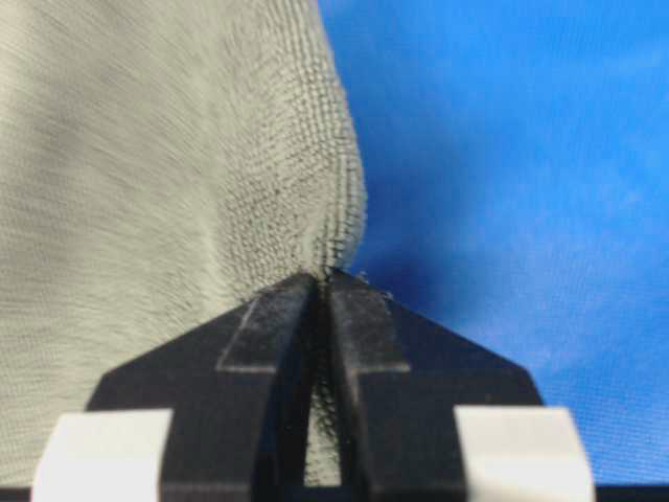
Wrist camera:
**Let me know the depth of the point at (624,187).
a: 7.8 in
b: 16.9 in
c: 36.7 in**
a

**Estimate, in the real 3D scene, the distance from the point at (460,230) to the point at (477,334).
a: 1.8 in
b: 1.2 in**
b

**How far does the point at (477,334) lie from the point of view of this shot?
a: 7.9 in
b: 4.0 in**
a

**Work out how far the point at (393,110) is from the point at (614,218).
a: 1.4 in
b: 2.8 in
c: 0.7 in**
b

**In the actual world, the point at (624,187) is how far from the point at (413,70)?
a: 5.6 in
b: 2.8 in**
b

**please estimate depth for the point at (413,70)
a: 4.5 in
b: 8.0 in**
b

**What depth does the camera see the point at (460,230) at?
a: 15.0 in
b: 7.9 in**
b

